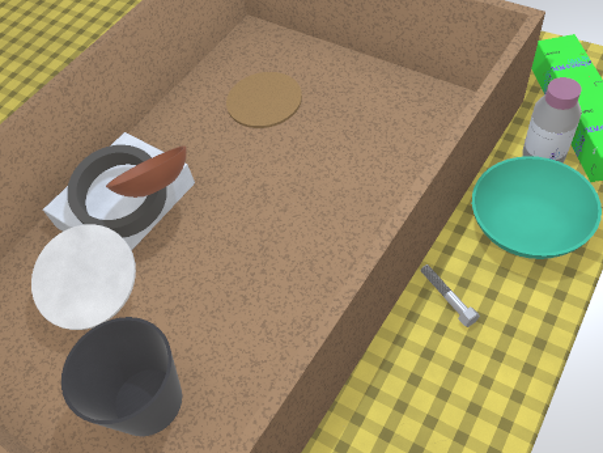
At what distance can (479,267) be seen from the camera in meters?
0.596

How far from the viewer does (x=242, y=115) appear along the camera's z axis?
2.430 ft

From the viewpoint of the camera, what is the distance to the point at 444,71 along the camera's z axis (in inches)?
28.75

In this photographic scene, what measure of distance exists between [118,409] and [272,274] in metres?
0.190

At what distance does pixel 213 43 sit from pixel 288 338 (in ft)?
1.434

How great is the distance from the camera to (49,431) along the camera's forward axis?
1.797 feet

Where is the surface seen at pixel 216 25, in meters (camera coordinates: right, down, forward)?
(-0.111, -0.261, 0.811)

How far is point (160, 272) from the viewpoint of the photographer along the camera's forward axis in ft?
2.070

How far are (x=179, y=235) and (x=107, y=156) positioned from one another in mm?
108

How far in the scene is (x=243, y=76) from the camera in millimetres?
786

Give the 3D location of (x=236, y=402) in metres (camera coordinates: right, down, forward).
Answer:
(-0.058, 0.156, 0.543)

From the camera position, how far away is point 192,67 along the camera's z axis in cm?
80.5

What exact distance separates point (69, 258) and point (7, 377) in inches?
5.00

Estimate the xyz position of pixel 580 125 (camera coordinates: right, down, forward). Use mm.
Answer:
(286, -104, 638)

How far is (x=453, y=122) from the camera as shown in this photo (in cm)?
70.2

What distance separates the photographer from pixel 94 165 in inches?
25.10

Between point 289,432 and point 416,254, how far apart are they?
207 millimetres
